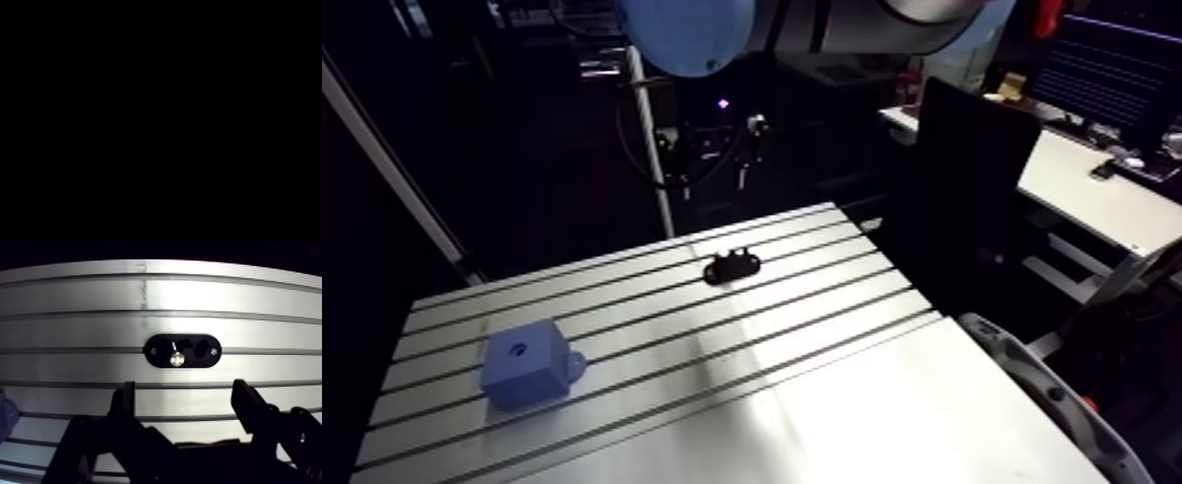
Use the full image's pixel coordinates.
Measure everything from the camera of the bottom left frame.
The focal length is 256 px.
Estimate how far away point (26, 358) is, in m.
0.350
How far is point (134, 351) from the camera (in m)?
0.353
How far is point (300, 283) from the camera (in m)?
0.321
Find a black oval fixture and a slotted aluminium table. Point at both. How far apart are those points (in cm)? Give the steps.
Black oval fixture: at (183, 351), depth ≈ 32.3 cm
Slotted aluminium table: at (59, 328), depth ≈ 34.2 cm
Difference across the image ≈ 17.1 cm
Depth difference = 34.2 - 32.3 = 1.9 cm
Distance = sqrt(difference across the image^2 + depth difference^2) = sqrt(17.1^2 + 1.9^2) = 17.2 cm
